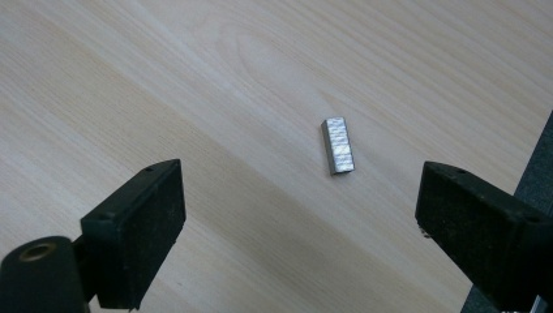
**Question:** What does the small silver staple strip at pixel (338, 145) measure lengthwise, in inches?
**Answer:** 1.4 in

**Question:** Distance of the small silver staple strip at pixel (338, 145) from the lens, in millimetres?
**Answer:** 174 mm

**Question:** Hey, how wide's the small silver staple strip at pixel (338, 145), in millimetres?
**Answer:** 14 mm

